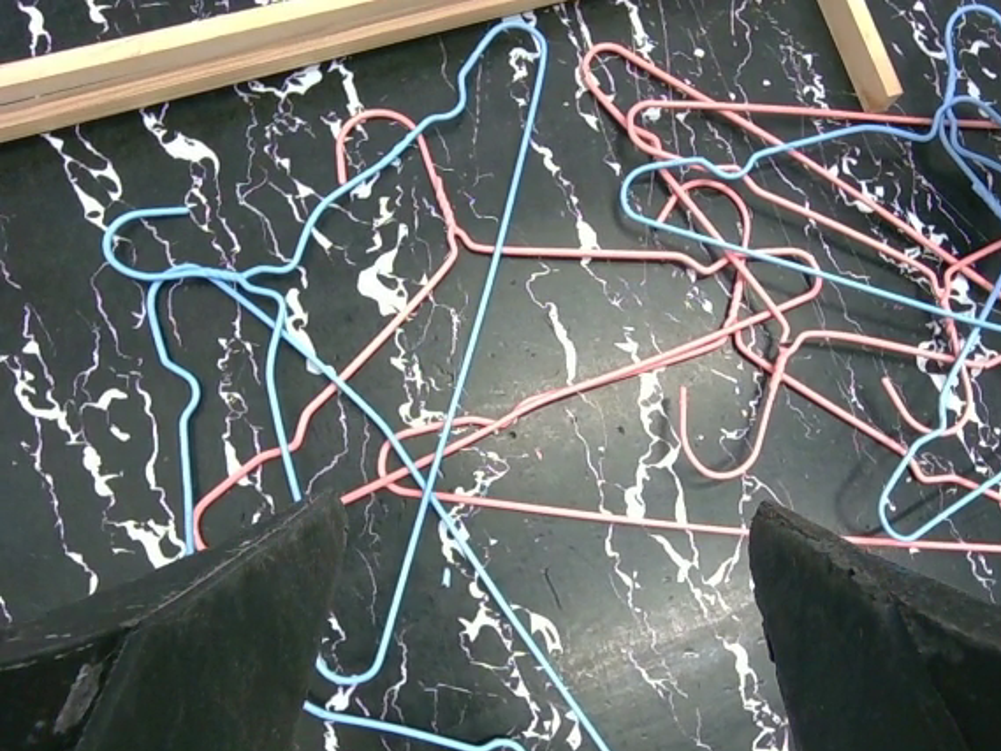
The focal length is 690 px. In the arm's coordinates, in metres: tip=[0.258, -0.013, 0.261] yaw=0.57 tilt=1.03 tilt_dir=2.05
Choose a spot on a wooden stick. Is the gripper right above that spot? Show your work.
Wooden stick: pixel (862, 60)
Where the gripper would land: (480, 527)
Gap right in the picture ≈ 0.239 m
Gap up in the picture ≈ 0.303 m
Picture right, in the arm's axes = (cos(yaw), sin(yaw)) = (cos(0.57), sin(0.57)) = (0.842, 0.540)
Picture up, in the arm's axes = (-sin(yaw), cos(yaw)) = (-0.540, 0.842)
Move = gap right × picture right + gap up × picture up = 0.239 × (0.842, 0.540) + 0.303 × (-0.540, 0.842) = (0.038, 0.384) m
New position = tip + move = (0.258, -0.013) + (0.038, 0.384) = (0.296, 0.371) m
Length of the move = √(0.038² + 0.384²) = 0.386 m
Lined up (within 0.02 m)? 0.386 ≥ 0.02, so no
